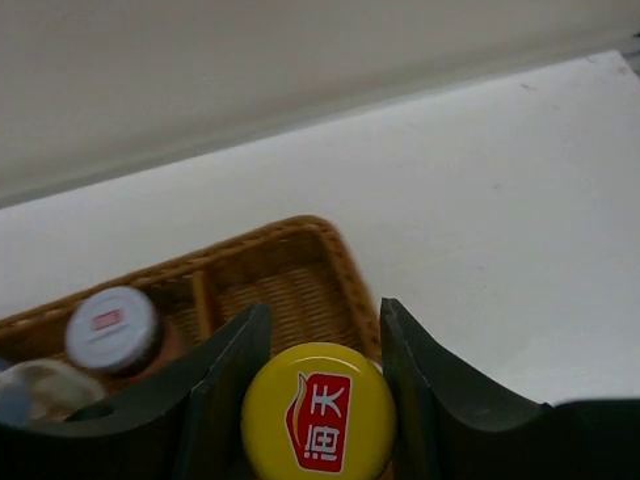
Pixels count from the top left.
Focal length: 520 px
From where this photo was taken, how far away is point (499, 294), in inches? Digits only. 16.9
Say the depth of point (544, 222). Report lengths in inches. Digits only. 17.9
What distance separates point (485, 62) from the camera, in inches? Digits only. 22.6
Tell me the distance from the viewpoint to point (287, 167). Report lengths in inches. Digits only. 21.4
